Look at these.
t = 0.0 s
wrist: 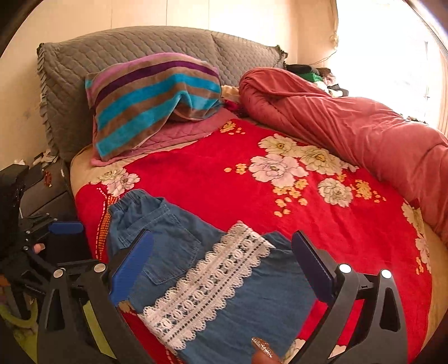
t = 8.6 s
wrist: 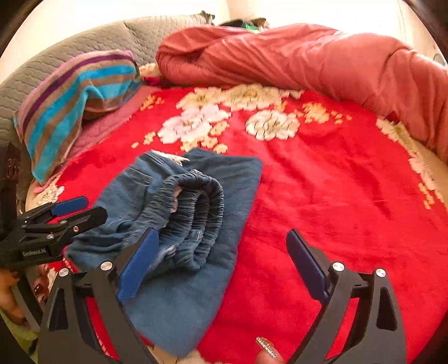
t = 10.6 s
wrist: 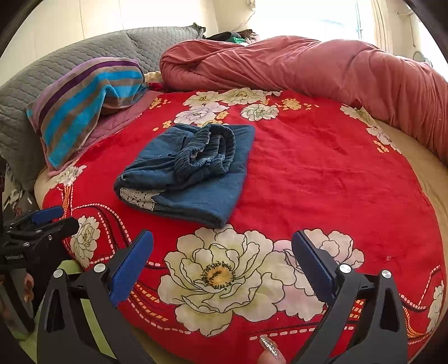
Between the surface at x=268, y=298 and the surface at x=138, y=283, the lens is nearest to the surface at x=268, y=298.
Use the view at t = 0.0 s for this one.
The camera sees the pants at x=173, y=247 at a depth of 251 mm.
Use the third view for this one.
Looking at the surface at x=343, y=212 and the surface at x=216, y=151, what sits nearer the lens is the surface at x=343, y=212.
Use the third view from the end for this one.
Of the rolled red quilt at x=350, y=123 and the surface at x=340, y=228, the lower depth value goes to the surface at x=340, y=228.
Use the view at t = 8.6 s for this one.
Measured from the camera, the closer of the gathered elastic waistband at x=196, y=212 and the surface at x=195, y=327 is the surface at x=195, y=327.
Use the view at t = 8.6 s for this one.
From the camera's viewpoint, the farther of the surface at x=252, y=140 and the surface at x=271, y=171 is the surface at x=252, y=140.
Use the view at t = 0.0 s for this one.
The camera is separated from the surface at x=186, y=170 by 444 mm.
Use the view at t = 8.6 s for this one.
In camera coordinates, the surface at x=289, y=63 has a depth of 362 mm.
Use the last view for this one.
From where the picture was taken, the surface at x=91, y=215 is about 234 mm away.
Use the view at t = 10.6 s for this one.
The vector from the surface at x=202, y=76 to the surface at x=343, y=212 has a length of 768 mm.
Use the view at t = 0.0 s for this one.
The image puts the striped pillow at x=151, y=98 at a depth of 496 mm.
